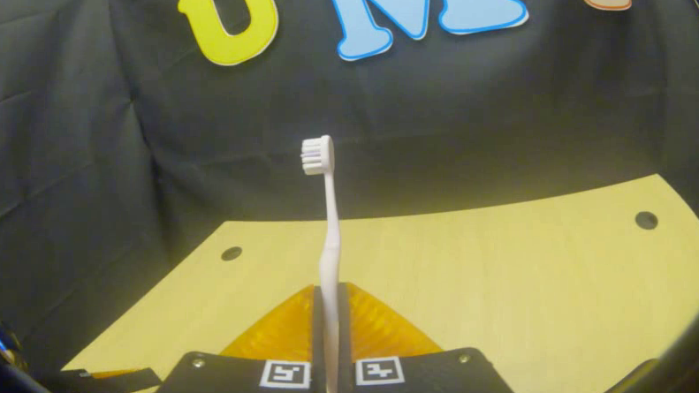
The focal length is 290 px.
1. please estimate depth for the surface at (503, 246)
Write numbers in words.
thirty-eight centimetres
2. From the camera, how far is the surface at (509, 147)? Write numbers in words.
forty-six centimetres
3. Let me know the depth of the surface at (235, 281). Write numbers in words.
forty-five centimetres
4. please estimate depth for the surface at (292, 269)
Write numbers in words.
forty-six centimetres
5. What depth would a depth sensor at the camera report for the surface at (272, 2)? Write numbers in words.
forty-eight centimetres
6. Give the depth of the surface at (380, 142) relative to the camera. Write numbers in words.
fifty-seven centimetres
7. How far does the surface at (503, 246) sit from the surface at (272, 2)? Write numbers in words.
seventy-one centimetres
8. From this vantage point, how far off is the surface at (322, 81)? Write numbers in words.
fifty-five centimetres
